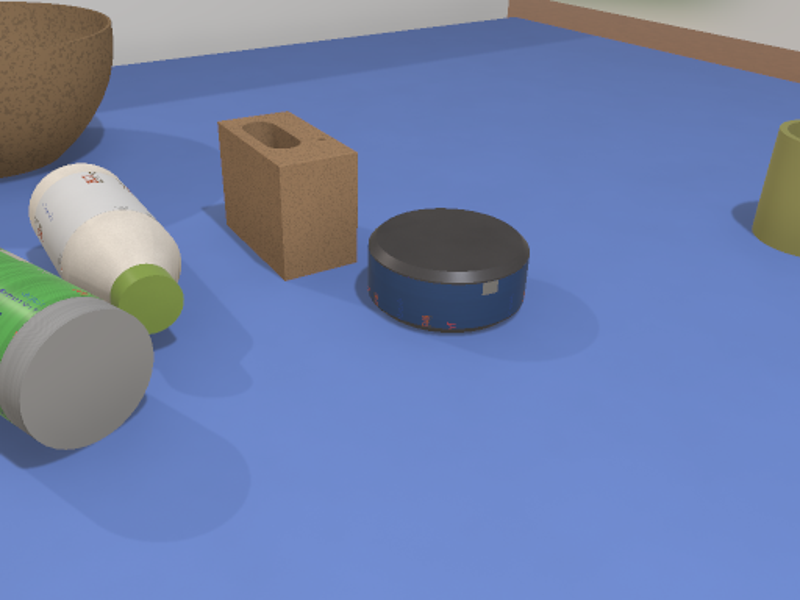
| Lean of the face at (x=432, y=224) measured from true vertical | 90 deg |
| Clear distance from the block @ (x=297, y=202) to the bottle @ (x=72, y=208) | 0.056 m |
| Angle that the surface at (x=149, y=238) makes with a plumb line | 48 deg |
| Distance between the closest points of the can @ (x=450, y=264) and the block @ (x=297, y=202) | 0.019 m |
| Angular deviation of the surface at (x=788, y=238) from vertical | 1 deg |
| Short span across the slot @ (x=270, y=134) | 0.021 m |
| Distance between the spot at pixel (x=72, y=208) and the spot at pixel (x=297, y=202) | 0.112 m |
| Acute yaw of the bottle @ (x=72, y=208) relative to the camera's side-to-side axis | 56 deg |
